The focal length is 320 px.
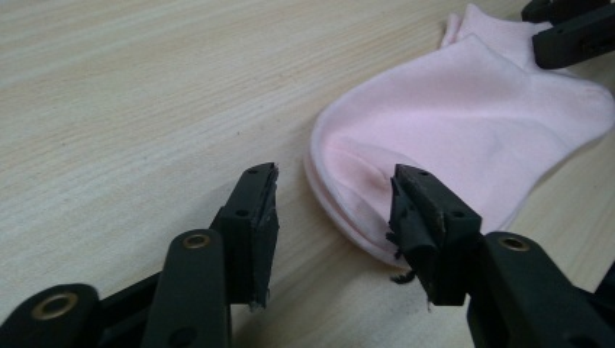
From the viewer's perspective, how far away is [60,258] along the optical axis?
0.303 feet

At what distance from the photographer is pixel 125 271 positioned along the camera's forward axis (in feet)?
0.311

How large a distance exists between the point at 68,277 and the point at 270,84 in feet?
0.323

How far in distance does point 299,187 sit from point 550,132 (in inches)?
5.31

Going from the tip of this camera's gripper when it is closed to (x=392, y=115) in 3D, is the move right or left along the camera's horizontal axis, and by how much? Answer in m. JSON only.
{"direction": "right", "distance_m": 0.025}

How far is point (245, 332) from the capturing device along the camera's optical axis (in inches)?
3.76

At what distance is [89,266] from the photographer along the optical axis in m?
0.093

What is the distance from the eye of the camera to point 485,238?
0.066 metres

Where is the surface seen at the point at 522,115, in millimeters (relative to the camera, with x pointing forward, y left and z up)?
(160, -110, 30)

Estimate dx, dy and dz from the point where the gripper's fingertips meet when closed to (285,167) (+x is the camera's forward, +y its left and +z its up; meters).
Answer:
(0.008, 0.018, 0.010)

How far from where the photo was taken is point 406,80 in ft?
0.424

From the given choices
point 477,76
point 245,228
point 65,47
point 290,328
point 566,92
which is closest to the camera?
point 245,228

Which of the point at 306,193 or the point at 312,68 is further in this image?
the point at 312,68

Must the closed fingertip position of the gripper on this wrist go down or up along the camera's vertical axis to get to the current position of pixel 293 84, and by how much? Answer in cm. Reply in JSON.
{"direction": "up", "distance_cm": 4.7}

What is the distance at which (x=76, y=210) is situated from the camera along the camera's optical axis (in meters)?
0.099

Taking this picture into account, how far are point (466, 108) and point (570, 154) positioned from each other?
6.6cm

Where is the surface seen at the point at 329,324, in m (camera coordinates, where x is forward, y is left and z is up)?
(0.102, -0.007, -0.049)

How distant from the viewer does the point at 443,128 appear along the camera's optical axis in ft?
0.440

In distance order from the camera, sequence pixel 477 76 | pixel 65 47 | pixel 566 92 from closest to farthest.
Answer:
pixel 65 47, pixel 477 76, pixel 566 92

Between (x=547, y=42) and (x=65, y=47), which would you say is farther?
(x=547, y=42)

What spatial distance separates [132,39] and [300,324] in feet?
0.422

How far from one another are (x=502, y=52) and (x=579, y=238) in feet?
0.346

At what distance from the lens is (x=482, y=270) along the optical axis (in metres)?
0.065

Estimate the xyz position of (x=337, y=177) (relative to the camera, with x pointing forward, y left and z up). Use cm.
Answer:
(10.3, -1.0, -0.1)

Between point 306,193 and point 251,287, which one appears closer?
point 251,287

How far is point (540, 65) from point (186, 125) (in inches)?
7.58

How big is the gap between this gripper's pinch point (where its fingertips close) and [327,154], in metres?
0.016
